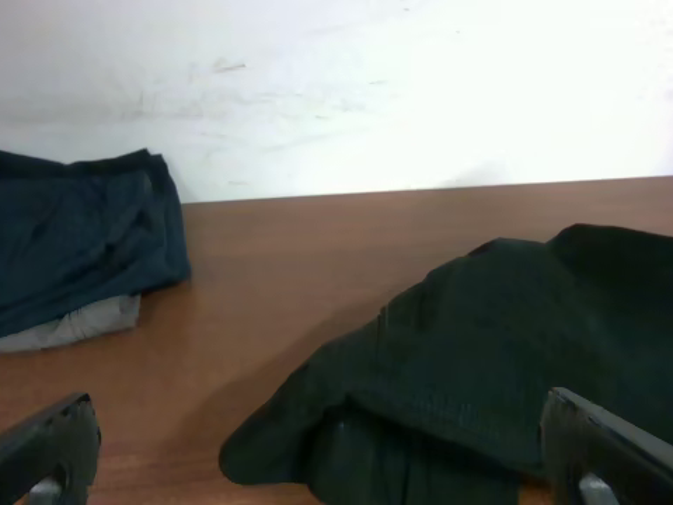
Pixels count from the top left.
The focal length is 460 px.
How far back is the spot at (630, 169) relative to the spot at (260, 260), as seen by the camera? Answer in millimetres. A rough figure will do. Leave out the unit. 178
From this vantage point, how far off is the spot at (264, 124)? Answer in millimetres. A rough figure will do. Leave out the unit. 579
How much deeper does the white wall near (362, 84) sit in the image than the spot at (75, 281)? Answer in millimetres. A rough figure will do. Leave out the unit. 180
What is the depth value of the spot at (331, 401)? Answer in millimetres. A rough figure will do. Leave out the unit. 266
